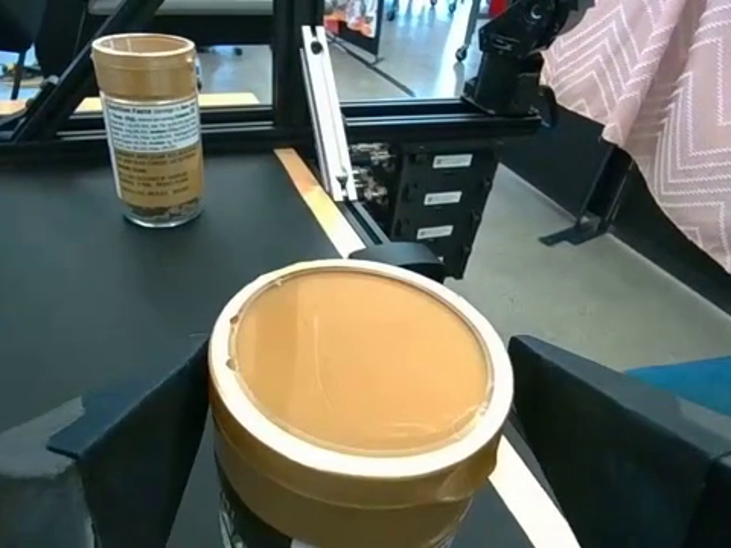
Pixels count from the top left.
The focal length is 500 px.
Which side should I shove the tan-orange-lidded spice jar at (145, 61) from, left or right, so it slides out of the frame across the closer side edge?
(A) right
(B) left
A
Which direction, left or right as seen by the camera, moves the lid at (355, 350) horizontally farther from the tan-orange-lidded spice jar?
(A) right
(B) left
A
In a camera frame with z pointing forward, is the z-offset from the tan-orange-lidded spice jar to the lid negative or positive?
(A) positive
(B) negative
B
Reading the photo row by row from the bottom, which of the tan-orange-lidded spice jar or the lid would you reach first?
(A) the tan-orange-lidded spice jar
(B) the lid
B
